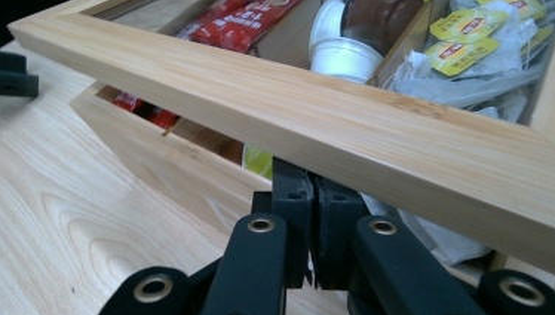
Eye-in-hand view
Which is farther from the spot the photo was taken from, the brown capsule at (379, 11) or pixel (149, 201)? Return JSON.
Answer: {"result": "pixel (149, 201)"}
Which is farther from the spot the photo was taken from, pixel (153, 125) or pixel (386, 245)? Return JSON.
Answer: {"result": "pixel (153, 125)"}
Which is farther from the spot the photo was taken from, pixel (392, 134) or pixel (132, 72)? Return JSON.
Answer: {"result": "pixel (132, 72)"}
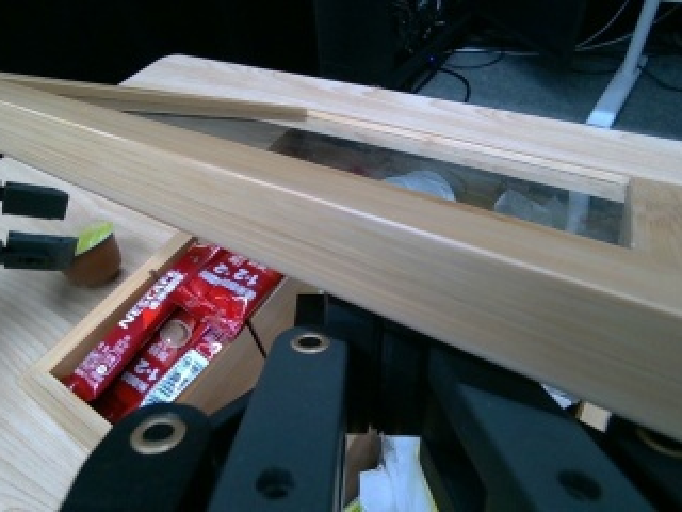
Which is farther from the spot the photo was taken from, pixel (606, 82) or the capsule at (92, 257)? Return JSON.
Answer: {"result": "pixel (606, 82)"}
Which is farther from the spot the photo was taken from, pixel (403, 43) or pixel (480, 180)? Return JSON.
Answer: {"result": "pixel (403, 43)"}
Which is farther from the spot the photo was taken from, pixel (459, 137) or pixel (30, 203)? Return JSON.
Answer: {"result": "pixel (459, 137)"}
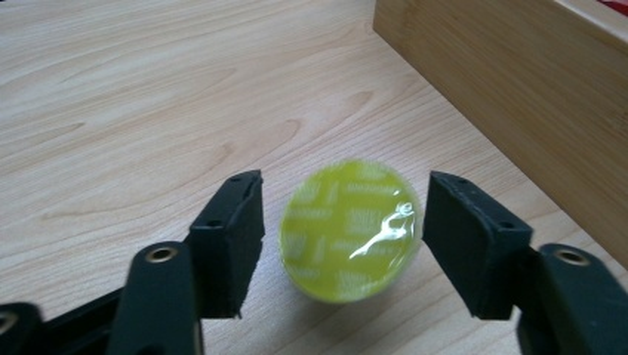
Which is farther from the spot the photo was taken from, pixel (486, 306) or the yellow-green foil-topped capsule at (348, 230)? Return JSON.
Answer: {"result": "yellow-green foil-topped capsule at (348, 230)"}
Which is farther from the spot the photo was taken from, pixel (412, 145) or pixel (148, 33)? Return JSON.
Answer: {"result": "pixel (148, 33)"}
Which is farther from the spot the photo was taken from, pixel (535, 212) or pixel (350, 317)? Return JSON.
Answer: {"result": "pixel (535, 212)"}
